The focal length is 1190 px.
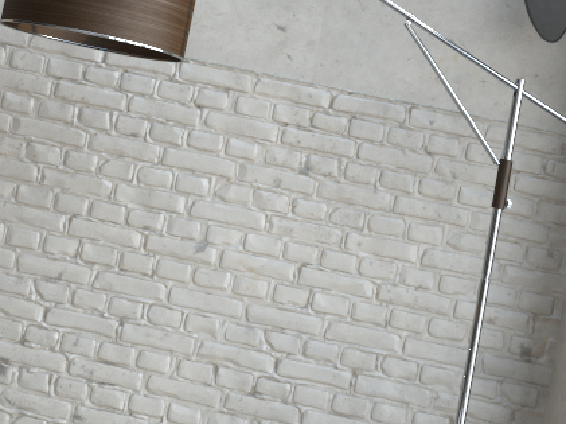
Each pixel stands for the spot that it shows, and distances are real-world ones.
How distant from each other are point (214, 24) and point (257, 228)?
0.73 meters

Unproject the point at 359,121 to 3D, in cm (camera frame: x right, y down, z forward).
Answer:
(27, -32, 421)

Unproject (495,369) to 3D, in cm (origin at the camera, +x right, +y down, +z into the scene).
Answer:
(71, 52, 426)

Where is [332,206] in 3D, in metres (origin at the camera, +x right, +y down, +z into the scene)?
(0.17, -0.02, 4.23)

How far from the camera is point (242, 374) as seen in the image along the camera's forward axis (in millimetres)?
4239

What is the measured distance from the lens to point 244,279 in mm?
4225

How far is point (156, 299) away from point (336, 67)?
3.37 feet

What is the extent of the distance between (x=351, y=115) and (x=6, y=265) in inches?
52.3

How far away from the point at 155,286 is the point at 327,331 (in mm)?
613

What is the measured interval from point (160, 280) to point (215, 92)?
685 millimetres

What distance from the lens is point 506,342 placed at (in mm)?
4264

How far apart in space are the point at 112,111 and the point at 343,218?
0.89 m

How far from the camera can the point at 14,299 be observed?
4.20m

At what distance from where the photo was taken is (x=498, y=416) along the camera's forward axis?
4.27 meters

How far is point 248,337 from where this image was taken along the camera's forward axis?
4.23 m

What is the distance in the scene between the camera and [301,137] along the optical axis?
13.8ft

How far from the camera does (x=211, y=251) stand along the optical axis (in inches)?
166

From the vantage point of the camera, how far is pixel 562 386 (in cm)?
411
